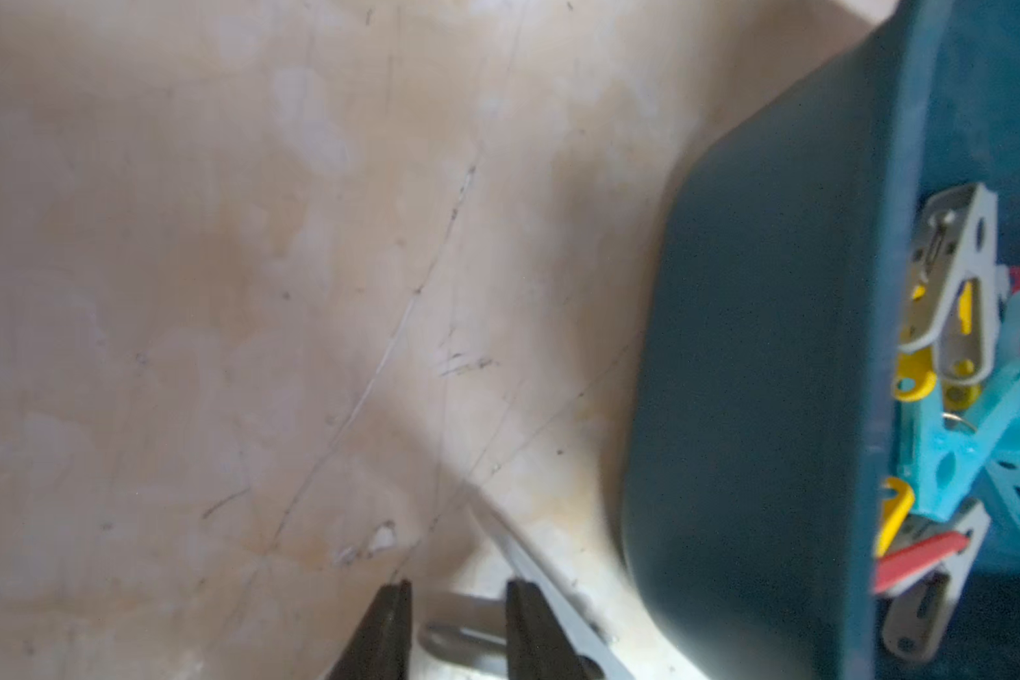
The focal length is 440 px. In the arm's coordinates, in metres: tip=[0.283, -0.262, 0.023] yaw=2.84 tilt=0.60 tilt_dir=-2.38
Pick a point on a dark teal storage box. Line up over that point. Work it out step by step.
Dark teal storage box: at (749, 473)
Spot straight below the gripper: (437, 580)
Gap right in the image ≈ 0.042 m
Gap up in the image ≈ 0.031 m
Image right, in the arm's axes = (cos(yaw), sin(yaw)) = (cos(2.84), sin(2.84)) = (-0.955, 0.297)
Image up, in the arm's axes = (-sin(yaw), cos(yaw)) = (-0.297, -0.955)
Move = gap right × image right + gap up × image up = 0.042 × (-0.955, 0.297) + 0.031 × (-0.297, -0.955) = (-0.049, -0.017) m
Target = tip + move = (0.283, -0.262) + (-0.049, -0.017) = (0.234, -0.279) m
Length of the move = √((-0.049)² + (-0.017)²) = 0.052 m
Lined up to begin with (within 0.02 m)? 0.052 ≥ 0.02, so no
